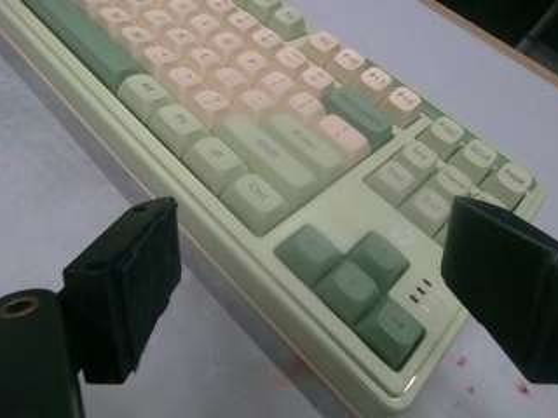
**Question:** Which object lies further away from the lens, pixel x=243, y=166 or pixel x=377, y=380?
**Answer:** Pixel x=243, y=166.

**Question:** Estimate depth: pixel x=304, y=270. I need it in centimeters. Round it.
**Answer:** It's about 13 cm away.

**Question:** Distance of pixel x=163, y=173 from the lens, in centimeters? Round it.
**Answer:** Pixel x=163, y=173 sits about 15 cm away.

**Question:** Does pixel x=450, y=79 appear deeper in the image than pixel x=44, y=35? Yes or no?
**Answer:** yes

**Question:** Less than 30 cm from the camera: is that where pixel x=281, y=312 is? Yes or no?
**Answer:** yes

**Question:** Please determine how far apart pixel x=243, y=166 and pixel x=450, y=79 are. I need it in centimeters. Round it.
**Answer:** approx 24 cm

